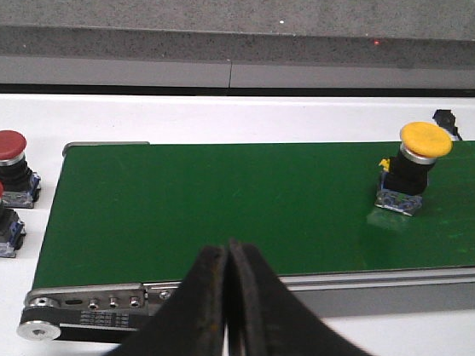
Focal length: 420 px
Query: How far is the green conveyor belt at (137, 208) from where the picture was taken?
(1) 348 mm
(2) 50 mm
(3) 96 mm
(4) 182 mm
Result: (1) 348 mm
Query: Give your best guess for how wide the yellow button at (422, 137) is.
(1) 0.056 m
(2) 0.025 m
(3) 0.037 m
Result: (3) 0.037 m
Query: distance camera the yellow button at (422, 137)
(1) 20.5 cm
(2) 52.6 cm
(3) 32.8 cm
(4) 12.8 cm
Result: (3) 32.8 cm
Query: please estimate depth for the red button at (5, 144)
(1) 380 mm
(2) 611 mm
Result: (1) 380 mm
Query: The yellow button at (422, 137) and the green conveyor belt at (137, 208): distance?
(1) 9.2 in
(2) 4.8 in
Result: (1) 9.2 in
